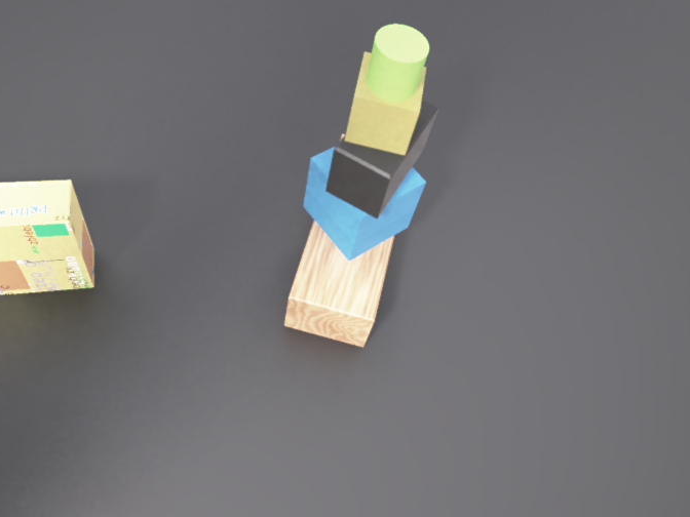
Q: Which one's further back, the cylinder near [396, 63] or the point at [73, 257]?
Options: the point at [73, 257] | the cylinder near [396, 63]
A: the point at [73, 257]
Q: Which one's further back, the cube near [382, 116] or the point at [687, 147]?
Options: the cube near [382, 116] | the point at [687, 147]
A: the point at [687, 147]
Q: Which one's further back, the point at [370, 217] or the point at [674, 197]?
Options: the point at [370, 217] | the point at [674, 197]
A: the point at [674, 197]
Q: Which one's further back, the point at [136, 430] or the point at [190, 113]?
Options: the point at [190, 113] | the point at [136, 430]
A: the point at [190, 113]
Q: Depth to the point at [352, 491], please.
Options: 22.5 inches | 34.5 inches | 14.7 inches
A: 14.7 inches
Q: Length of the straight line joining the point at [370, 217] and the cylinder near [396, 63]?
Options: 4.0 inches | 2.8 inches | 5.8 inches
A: 4.0 inches
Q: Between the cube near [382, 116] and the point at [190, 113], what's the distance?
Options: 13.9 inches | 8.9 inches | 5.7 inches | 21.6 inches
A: 8.9 inches
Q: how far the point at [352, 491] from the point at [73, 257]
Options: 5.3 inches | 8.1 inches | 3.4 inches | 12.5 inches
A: 8.1 inches
